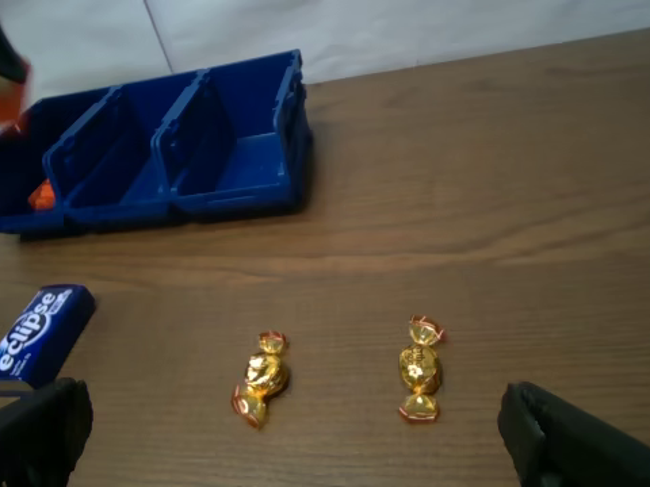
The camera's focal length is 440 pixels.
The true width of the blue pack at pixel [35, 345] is 4 centimeters.
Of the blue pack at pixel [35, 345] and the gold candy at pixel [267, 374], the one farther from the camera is the blue pack.
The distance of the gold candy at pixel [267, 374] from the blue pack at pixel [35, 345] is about 16 centimeters.
